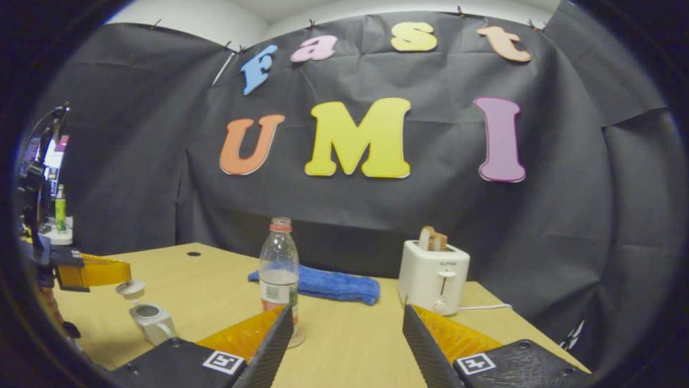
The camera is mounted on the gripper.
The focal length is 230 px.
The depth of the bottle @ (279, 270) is 29.9 cm.
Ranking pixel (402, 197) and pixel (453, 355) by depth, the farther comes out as pixel (402, 197).
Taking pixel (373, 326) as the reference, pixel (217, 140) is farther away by 70.7 cm.
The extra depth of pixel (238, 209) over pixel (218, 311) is 55.5 cm.
